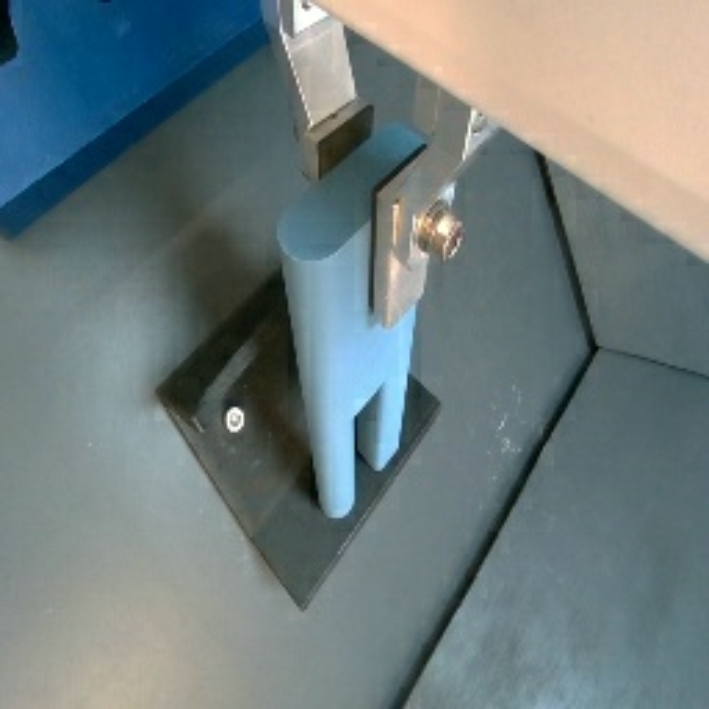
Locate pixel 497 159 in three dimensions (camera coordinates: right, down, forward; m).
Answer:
(0.120, -0.116, 0.342)

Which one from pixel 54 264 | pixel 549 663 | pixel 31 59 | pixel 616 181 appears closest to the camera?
pixel 616 181

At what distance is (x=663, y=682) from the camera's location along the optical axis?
30.2 centimetres

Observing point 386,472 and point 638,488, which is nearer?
point 386,472

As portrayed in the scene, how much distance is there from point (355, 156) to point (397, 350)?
0.067 meters

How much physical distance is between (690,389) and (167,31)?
1.543ft

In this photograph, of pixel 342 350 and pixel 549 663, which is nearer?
pixel 342 350

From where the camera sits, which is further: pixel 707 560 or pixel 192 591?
pixel 707 560

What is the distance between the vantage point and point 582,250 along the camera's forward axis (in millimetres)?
384

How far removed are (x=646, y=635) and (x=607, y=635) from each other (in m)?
0.029

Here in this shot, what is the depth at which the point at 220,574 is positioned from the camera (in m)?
0.230

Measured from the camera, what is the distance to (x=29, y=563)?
0.185m

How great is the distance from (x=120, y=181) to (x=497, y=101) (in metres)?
0.185

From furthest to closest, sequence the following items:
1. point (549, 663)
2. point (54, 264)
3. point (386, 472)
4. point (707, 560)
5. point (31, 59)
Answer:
point (707, 560), point (549, 663), point (386, 472), point (54, 264), point (31, 59)

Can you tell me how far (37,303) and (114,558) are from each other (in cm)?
9.4

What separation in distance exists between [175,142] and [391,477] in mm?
174

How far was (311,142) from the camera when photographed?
0.130 metres

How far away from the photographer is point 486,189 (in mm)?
336

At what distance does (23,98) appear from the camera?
0.460ft

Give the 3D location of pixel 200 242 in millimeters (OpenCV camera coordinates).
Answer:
(-74, -43, 220)

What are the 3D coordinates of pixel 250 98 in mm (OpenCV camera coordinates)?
(-52, -104, 233)

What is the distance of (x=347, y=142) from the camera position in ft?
0.445

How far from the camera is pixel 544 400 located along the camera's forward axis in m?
0.384
